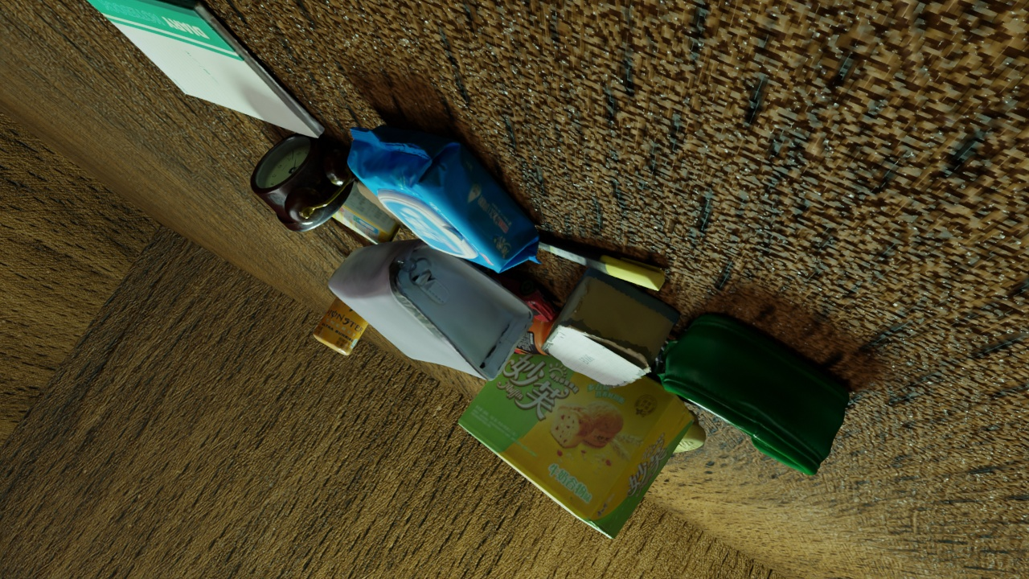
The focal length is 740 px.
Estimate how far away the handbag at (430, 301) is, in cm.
74.1
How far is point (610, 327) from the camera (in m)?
0.617
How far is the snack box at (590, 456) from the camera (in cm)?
80.2
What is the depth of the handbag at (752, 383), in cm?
56.5
